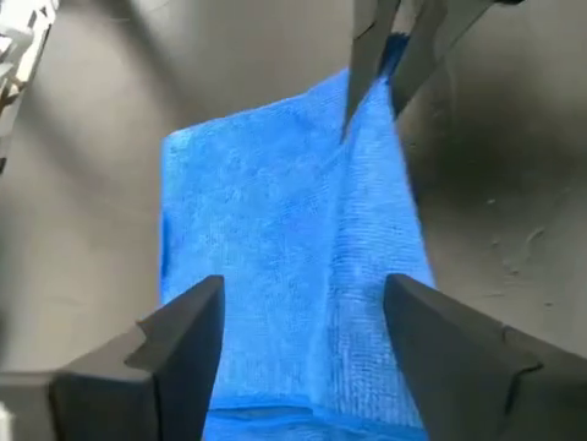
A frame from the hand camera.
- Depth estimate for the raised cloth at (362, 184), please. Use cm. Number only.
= 13.3
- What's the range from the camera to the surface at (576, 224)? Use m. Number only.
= 0.156
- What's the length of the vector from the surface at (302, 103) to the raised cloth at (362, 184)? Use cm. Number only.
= 7.5
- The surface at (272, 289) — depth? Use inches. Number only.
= 6.5
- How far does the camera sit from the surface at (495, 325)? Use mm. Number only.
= 77
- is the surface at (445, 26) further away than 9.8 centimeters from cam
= Yes.
